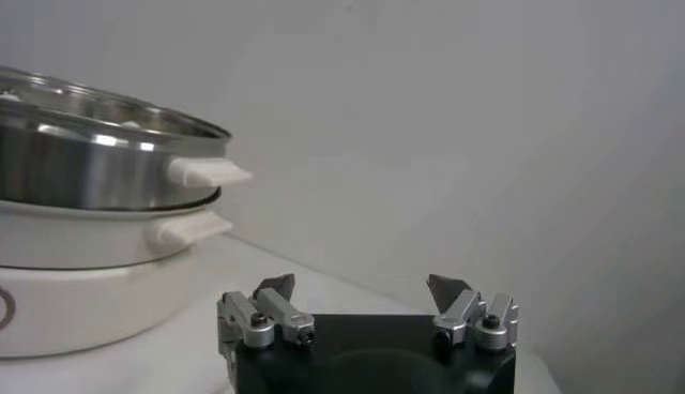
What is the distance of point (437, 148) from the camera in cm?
58.7

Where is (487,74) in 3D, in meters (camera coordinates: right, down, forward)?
(0.223, -0.196, 0.551)

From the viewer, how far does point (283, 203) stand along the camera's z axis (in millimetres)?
667

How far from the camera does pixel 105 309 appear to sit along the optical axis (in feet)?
1.057

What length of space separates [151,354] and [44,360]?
0.085 m

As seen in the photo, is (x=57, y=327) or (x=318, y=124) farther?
(x=318, y=124)

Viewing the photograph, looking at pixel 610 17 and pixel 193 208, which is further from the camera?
pixel 610 17

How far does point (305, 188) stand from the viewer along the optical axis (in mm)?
652

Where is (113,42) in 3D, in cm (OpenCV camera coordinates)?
(-47.2, -31.7, 70.5)

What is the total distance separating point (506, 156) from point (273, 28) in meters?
0.460

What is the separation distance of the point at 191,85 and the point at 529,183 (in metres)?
0.639

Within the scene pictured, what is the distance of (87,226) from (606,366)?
74.1 cm

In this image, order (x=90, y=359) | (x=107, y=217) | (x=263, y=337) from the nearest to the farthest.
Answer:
1. (x=263, y=337)
2. (x=107, y=217)
3. (x=90, y=359)

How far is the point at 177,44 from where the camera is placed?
0.674 m

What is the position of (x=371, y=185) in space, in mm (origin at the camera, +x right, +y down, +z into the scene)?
(45, -23, 622)

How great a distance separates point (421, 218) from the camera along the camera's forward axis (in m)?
0.609

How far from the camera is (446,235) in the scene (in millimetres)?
602

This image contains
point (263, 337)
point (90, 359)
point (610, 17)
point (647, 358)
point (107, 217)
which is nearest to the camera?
point (263, 337)

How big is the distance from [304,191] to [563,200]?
1.423 feet

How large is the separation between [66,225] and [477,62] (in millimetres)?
564

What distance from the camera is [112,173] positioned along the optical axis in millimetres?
287

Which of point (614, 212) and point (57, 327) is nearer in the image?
point (57, 327)

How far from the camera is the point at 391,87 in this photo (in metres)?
0.591
